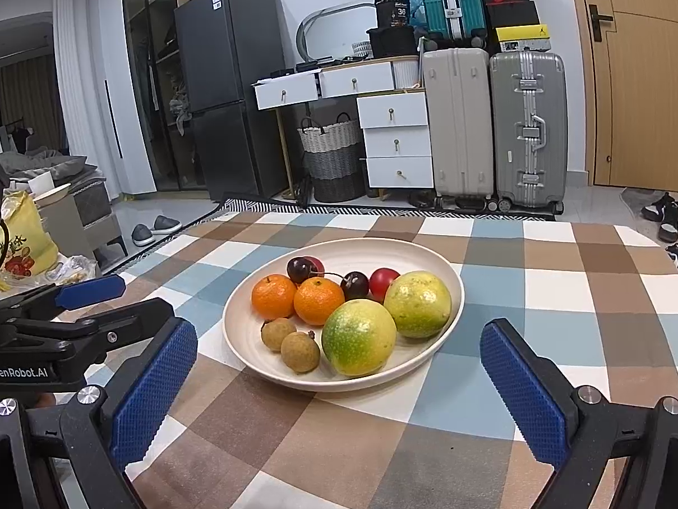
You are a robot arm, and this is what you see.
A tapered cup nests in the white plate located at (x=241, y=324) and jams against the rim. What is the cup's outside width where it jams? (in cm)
about 19.2 cm
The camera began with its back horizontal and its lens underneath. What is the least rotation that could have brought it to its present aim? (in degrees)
about 63°
